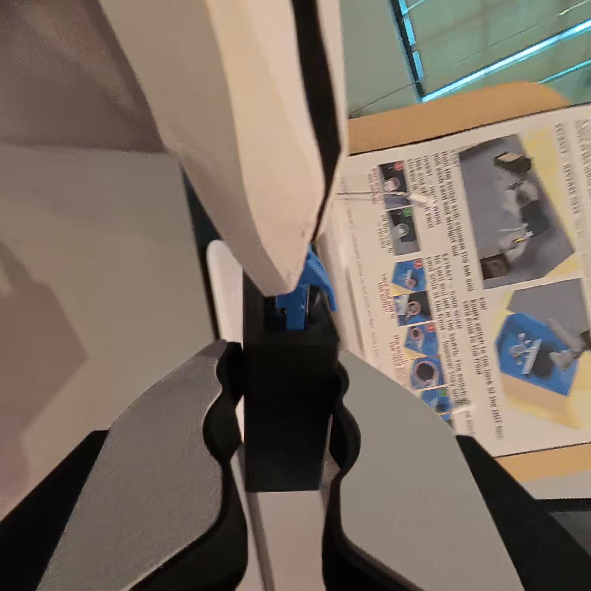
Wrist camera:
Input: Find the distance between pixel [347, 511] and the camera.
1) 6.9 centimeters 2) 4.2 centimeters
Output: 1) 6.9 centimeters
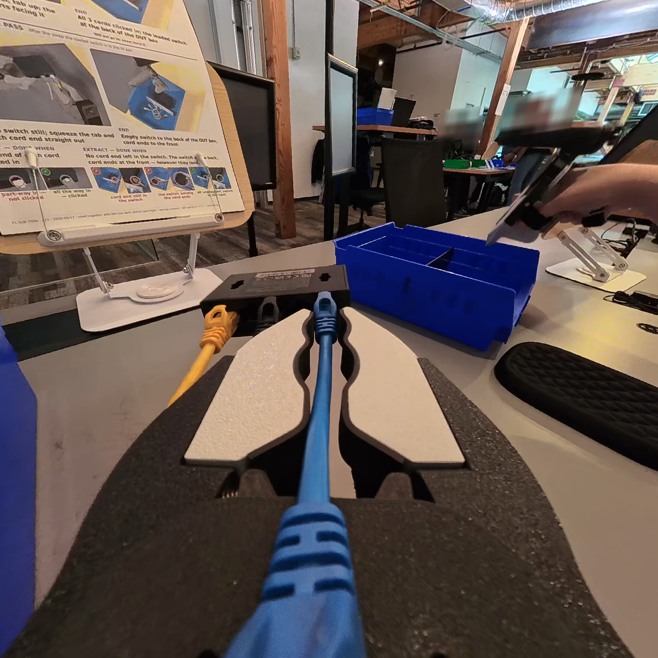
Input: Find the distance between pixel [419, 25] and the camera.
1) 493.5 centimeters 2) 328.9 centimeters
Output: 1) 493.5 centimeters
